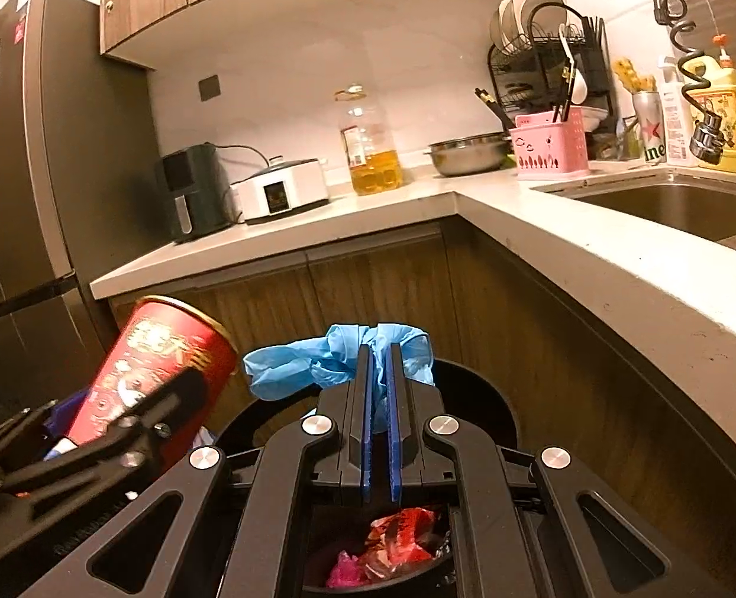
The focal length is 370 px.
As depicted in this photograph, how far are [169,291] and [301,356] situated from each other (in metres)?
0.809

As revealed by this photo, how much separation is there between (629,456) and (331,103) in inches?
49.69

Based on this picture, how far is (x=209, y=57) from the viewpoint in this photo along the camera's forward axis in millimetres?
1045

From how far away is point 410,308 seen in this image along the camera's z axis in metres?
0.793

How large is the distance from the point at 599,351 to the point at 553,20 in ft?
3.121

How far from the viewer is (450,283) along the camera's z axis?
77.0 cm

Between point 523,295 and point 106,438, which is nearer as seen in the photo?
point 106,438

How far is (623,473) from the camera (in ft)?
0.757

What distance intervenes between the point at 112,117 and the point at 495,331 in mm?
1312

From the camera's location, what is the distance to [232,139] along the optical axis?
1160 mm

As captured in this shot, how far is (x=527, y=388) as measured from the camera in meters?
0.522

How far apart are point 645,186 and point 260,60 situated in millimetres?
1268

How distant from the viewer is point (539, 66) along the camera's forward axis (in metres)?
0.716

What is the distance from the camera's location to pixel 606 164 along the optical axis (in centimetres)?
66.7

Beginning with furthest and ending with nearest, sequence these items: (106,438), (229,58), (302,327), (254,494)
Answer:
(229,58) > (302,327) > (106,438) > (254,494)

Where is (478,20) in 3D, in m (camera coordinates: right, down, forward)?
(0.401, -1.006, 0.976)

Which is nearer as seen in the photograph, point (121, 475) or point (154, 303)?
point (121, 475)

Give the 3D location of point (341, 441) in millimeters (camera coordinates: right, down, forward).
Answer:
(-7, 35, 83)

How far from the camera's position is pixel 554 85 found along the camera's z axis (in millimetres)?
810

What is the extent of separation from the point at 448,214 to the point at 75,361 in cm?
103.5

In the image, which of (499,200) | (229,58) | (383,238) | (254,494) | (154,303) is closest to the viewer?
(254,494)

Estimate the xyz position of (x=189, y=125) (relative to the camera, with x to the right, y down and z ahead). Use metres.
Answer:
(-0.698, -0.650, 1.141)
